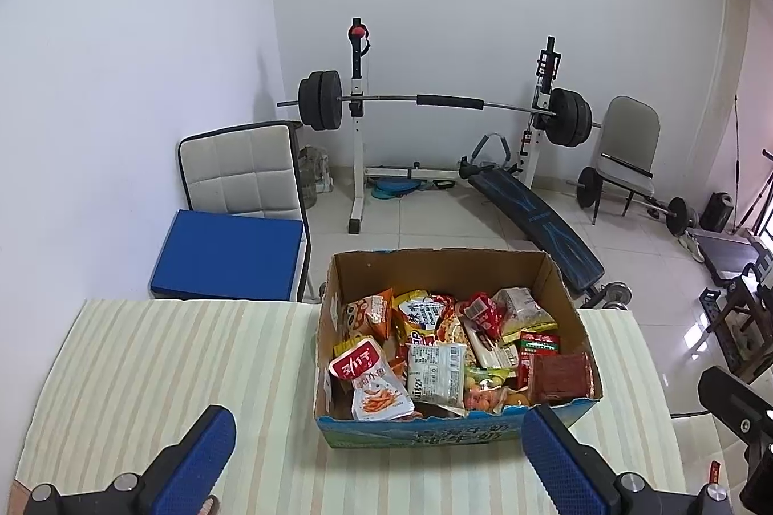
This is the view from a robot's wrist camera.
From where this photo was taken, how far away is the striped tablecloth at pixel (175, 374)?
About 51.0 centimeters.
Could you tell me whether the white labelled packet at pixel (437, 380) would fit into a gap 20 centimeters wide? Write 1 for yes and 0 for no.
1
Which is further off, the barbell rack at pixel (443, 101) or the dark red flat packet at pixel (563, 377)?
The barbell rack.
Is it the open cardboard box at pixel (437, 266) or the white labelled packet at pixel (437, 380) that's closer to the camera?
The white labelled packet.
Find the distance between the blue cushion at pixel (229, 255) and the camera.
About 98.2 centimeters.
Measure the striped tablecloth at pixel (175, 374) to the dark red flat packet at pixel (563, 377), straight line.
About 58.6 centimeters.
